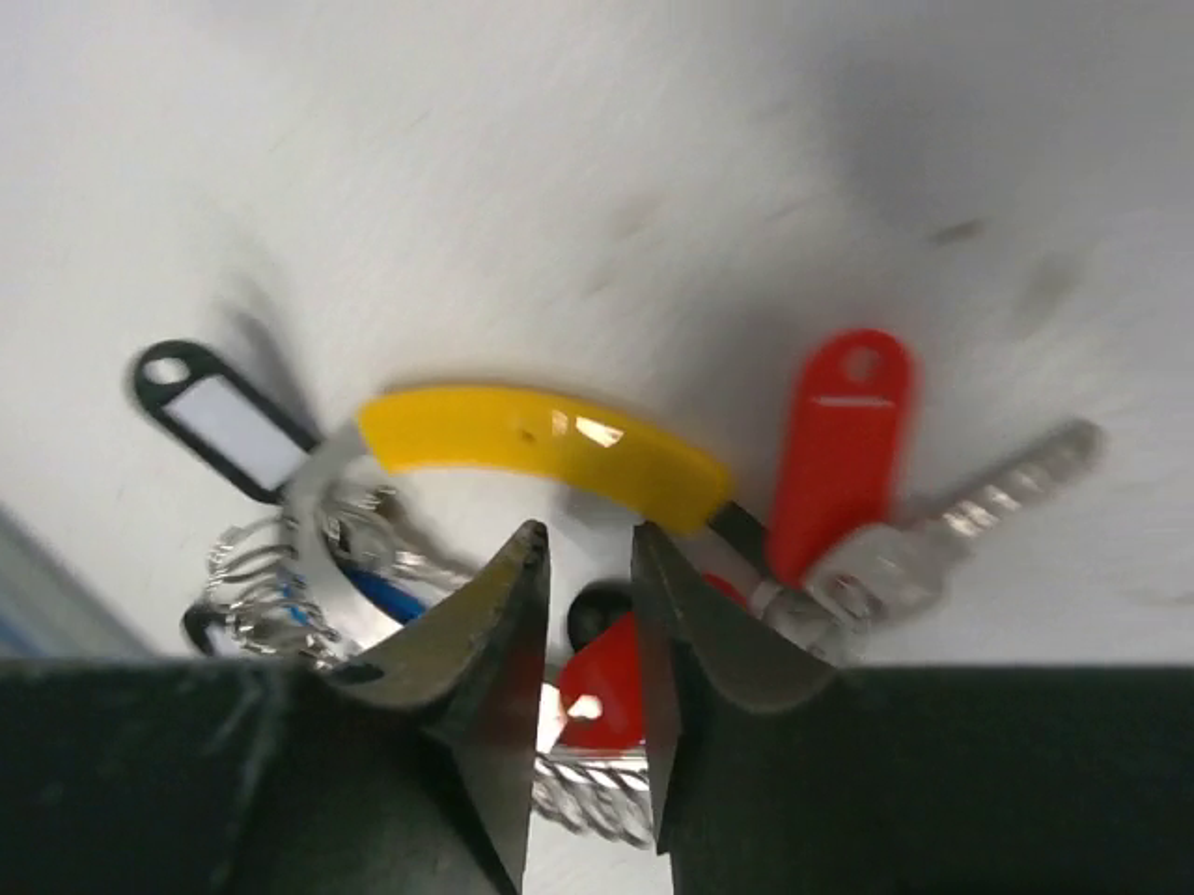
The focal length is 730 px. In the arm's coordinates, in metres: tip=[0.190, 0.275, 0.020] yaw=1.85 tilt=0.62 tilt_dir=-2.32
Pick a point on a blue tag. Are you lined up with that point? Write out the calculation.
Blue tag: at (385, 588)
Where the gripper would land if it went straight down: (602, 527)
Error right in the picture ≈ -0.053 m
Error up in the picture ≈ -0.022 m
Picture right, in the arm's axes = (cos(yaw), sin(yaw)) = (cos(1.85), sin(1.85)) = (-0.276, 0.961)
Picture up, in the arm's axes = (-sin(yaw), cos(yaw)) = (-0.961, -0.276)
Move = error right × picture right + error up × picture up = -0.053 × (-0.276, 0.961) + (-0.022) × (-0.961, -0.276) = (0.036, -0.045) m
Goal = tip + move = (0.190, 0.275) + (0.036, -0.045) = (0.226, 0.230) m
Distance to move = √(0.036² + (-0.045)²) = 0.058 m
Lined up (within 0.02 m)? 0.058 ≥ 0.02, so no
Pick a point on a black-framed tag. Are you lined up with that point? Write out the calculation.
Black-framed tag: at (215, 411)
Where the gripper would land if it went straight down: (602, 527)
Error right in the picture ≈ -0.094 m
Error up in the picture ≈ 0.018 m
Picture right, in the arm's axes = (cos(yaw), sin(yaw)) = (cos(1.85), sin(1.85)) = (-0.276, 0.961)
Picture up, in the arm's axes = (-sin(yaw), cos(yaw)) = (-0.961, -0.276)
Move = error right × picture right + error up × picture up = -0.094 × (-0.276, 0.961) + 0.018 × (-0.961, -0.276) = (0.009, -0.095) m
Goal = tip + move = (0.190, 0.275) + (0.009, -0.095) = (0.199, 0.180) m
Distance to move = √(0.009² + (-0.095)²) = 0.095 m
Lined up (within 0.02 m)? 0.095 ≥ 0.02, so no
